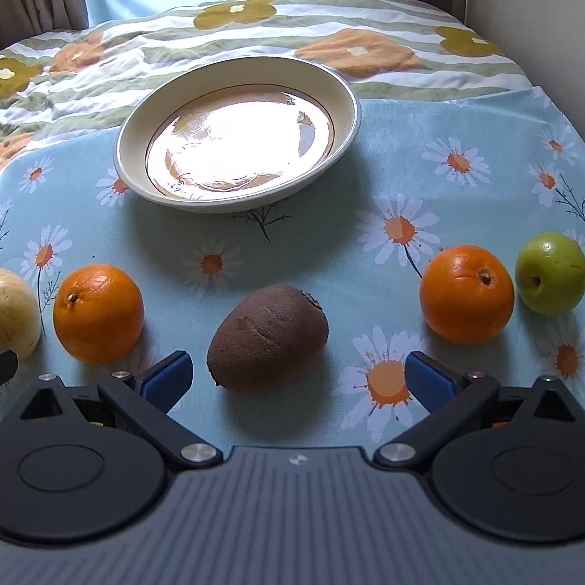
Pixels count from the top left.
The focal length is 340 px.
toward the bowl near (x=233, y=135), the camera-relative depth direction for the pale apple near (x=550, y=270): farther
The horizontal direction the kiwi must move in the image to reach the pale apple is right.
If the robot picked up the pale apple, it would carry it to the bowl near (x=233, y=135) by moving it to the left in the frame.
The bowl near (x=233, y=135) is the target; the vertical direction the pale apple needs to travel in the image is up.
Vertical direction in the photo, the bowl near (x=233, y=135) to the kiwi: down.
Camera depth of the kiwi relative to the bowl near (x=233, y=135): closer.
